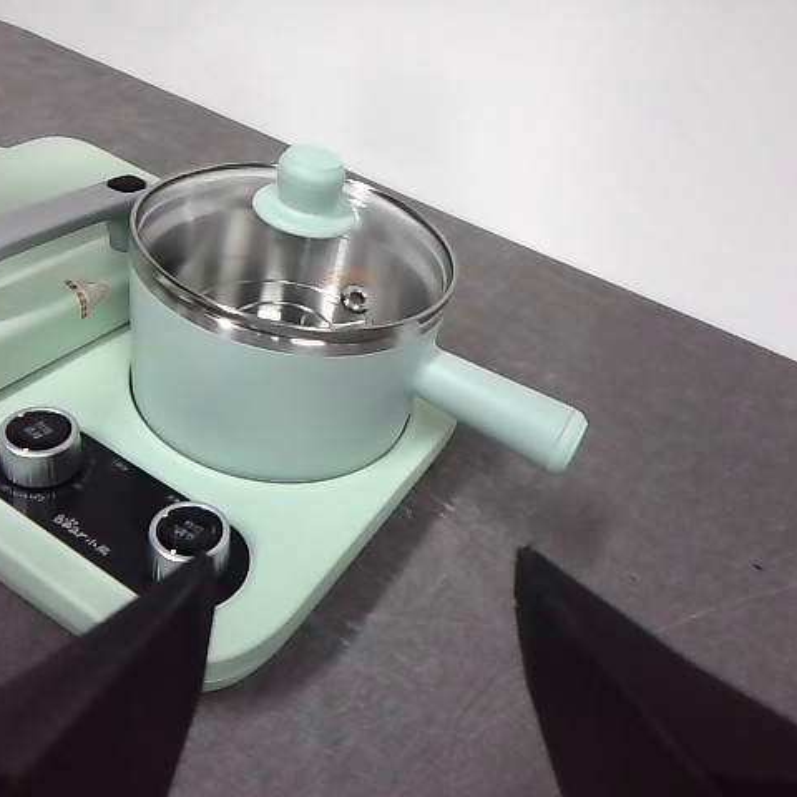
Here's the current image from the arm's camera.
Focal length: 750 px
how to center the jaws on the lid at (301, 241)? left or right, up or down, how much
[A] 3.2 centimeters to the right, then 0.8 centimeters up [B] 3.2 centimeters to the left, then 0.8 centimeters up
-> B
How far forward must the end effector still travel before its fingertips draw level with the lid at (301, 241)?
[A] 18.9 centimeters [B] 27.7 centimeters
-> B
